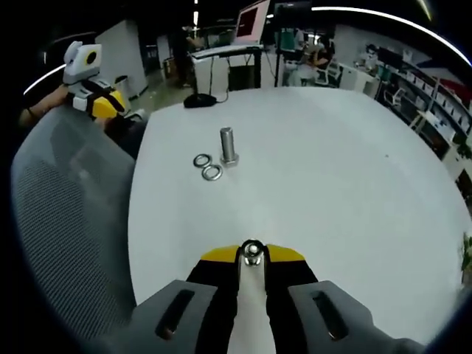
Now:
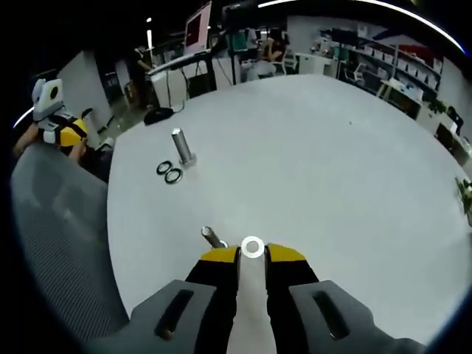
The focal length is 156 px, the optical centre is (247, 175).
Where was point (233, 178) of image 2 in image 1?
[273, 190]
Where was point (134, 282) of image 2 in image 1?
[150, 271]
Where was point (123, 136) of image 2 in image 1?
[158, 114]
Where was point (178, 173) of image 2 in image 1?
[217, 171]
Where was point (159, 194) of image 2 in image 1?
[192, 187]
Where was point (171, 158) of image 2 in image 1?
[211, 152]
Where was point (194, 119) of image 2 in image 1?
[238, 114]
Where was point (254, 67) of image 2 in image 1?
[297, 69]
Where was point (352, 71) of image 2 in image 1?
[392, 94]
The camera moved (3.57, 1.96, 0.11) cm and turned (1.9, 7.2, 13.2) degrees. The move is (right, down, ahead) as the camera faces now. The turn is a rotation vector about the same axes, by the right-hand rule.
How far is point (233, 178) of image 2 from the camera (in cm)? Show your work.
In image 1: (273, 190)
Lens distortion: small
With the camera's turn undone = (273, 190) rotated by (-1.9, -7.2, -13.2) degrees = (257, 191)
Shift in x = 257 - 233 = 24 px
Pixels from centre = 257 - 247 = 10 px
Depth = (focal length · move right - pixels from centre · move ahead) / shift = (156 · 3.57 - 10 · 0.11) / 24 = (556.92 - 1.1) / 24 = 555.82 / 24 = 23.2 cm
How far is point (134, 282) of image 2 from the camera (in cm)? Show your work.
In image 1: (150, 271)
Lens distortion: too large to triangulate
Depth ≈ 12.7 cm
